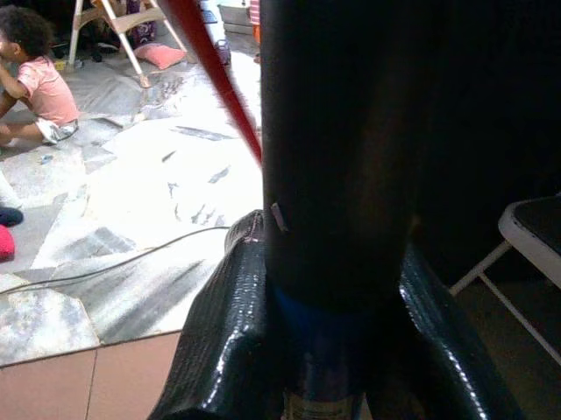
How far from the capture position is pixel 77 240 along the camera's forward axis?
1.134m

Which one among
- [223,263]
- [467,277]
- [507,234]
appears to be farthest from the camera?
[467,277]

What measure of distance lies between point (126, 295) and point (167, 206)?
14.47 inches

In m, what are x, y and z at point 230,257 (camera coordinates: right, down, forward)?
(-0.009, 0.010, 0.066)

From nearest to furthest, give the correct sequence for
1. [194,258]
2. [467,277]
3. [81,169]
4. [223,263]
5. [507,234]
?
[223,263] < [507,234] < [467,277] < [194,258] < [81,169]

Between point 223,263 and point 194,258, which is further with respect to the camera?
point 194,258

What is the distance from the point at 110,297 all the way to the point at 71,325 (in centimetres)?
11.1

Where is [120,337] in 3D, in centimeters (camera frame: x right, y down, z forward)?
(-40.3, 33.2, 89.2)

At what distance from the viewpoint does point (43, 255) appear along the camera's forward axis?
1.083 m

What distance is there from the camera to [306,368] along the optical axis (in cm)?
6.5

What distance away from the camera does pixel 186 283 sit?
39.65 inches

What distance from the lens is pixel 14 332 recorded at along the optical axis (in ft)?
2.951

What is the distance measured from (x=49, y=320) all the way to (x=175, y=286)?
324 mm

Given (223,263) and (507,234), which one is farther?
(507,234)

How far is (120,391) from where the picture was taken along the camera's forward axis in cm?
80.7

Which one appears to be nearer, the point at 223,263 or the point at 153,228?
the point at 223,263

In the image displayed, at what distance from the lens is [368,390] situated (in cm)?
6.8

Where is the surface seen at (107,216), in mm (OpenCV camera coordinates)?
(-595, 38, 1218)

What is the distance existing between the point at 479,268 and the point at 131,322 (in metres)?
0.868

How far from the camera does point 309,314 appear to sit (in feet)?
0.194

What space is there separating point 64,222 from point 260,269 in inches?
52.81

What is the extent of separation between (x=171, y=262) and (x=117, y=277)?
15.3cm

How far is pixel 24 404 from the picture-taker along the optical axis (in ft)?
2.598
